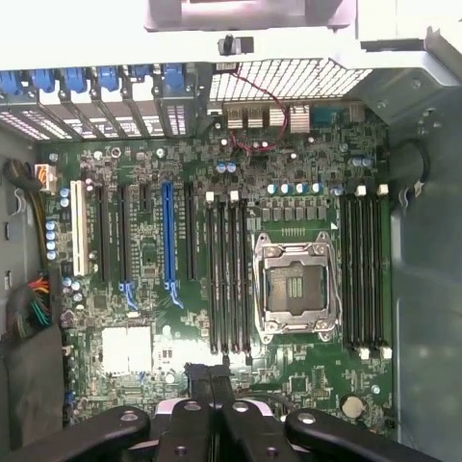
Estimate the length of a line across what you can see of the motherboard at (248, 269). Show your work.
Actual size ≈ 30.6 cm
Edges: (62, 276), (389, 264)
Size in the image = √((389 - 62)² + (276 - 264)²) = 327 px
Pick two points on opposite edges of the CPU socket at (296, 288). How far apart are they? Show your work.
Actual size ≈ 8.3 cm
Edges: (295, 242), (298, 332)
Size in the image = √((298 - 295)² + (332 - 242)²) = 90 px
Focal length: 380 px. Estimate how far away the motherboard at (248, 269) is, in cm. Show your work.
Depth = focal length · actual size / size in the image = 380 · 30.6 / 327 = 35.6 cm
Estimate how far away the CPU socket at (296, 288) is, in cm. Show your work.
Depth = focal length · actual size / size in the image = 380 · 8.3 / 90 = 35.0 cm
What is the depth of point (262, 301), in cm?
35.4
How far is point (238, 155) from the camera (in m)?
0.352
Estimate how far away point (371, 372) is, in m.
0.356
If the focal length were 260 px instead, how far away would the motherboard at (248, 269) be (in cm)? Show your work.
Depth = focal length · actual size / size in the image = 260 · 30.6 / 327 = 24.3 cm
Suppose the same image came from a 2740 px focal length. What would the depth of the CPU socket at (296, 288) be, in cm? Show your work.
Depth = focal length · actual size / size in the image = 2740 · 8.3 / 90 = 252.7 cm
